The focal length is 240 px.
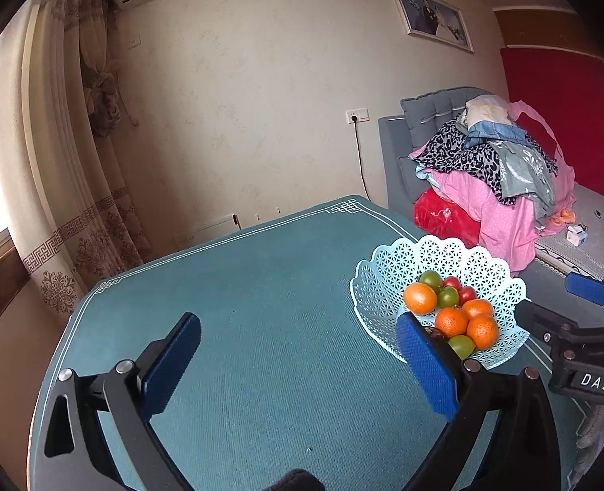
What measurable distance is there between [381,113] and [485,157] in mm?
868

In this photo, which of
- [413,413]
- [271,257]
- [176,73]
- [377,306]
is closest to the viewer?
[413,413]

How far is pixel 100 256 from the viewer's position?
643mm

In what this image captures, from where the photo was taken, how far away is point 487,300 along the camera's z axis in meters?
0.219

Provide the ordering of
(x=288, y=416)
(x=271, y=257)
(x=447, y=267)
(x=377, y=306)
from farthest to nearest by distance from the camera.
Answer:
(x=271, y=257) > (x=447, y=267) > (x=377, y=306) > (x=288, y=416)

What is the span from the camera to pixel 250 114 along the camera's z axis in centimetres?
126.9

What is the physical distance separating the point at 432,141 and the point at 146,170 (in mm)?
1820

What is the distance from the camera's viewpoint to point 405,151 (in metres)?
1.532

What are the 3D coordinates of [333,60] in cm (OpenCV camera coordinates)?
(21.2, -121.0, 125.9)

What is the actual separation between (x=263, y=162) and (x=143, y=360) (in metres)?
1.463

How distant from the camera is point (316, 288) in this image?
0.357m

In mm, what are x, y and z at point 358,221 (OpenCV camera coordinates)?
(121, -50, 509)

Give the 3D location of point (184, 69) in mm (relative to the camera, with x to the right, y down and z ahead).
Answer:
(-666, -1018, 1012)

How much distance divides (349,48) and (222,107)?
0.960 metres

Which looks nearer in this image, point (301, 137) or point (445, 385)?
point (445, 385)

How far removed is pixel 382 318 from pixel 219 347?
207 mm

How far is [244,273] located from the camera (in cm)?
42.7

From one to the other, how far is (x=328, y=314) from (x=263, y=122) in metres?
1.325

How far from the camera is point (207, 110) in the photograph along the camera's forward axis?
117.5 centimetres

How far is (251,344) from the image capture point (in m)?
0.287

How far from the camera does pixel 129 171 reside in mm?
1129

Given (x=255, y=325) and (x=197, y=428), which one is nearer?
(x=197, y=428)

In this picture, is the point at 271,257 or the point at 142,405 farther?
the point at 271,257
